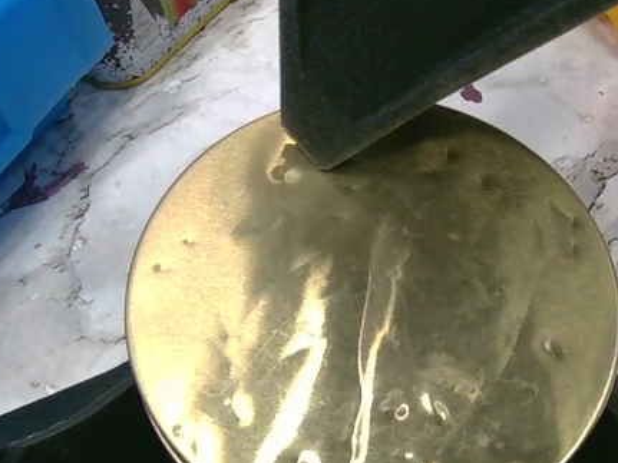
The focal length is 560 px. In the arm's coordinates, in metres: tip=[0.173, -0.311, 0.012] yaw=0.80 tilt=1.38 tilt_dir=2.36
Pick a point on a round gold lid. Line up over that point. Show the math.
Round gold lid: at (376, 340)
Where the gripper would land: (369, 343)
Gap right in the picture ≈ 0.001 m
Gap up in the picture ≈ -0.023 m
Picture right, in the arm's axes = (cos(yaw), sin(yaw)) = (cos(0.80), sin(0.80)) = (0.697, 0.717)
Picture up, in the arm's axes = (-sin(yaw), cos(yaw)) = (-0.717, 0.697)
Move = gap right × picture right + gap up × picture up = 0.001 × (0.697, 0.717) + (-0.023) × (-0.717, 0.697) = (0.017, -0.015) m
Target = tip + move = (0.173, -0.311) + (0.017, -0.015) = (0.190, -0.326) m
Length of the move = √(0.017² + (-0.015)²) = 0.023 m
Lined up to begin with (within 0.02 m)? 0.023 ≥ 0.02, so no
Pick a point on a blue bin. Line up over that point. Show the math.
Blue bin: at (19, 29)
Where the gripper would land: (369, 343)
Gap right in the picture ≈ -0.090 m
Gap up in the picture ≈ 0.066 m
Picture right, in the arm's axes = (cos(yaw), sin(yaw)) = (cos(0.80), sin(0.80)) = (0.697, 0.717)
Picture up, in the arm's axes = (-sin(yaw), cos(yaw)) = (-0.717, 0.697)
Move = gap right × picture right + gap up × picture up = -0.090 × (0.697, 0.717) + 0.066 × (-0.717, 0.697) = (-0.110, -0.019) m
Target = tip + move = (0.173, -0.311) + (-0.110, -0.019) = (0.063, -0.330) m
Length of the move = √((-0.110)² + (-0.019)²) = 0.112 m
Lined up to begin with (within 0.02 m)? 0.112 ≥ 0.02, so no
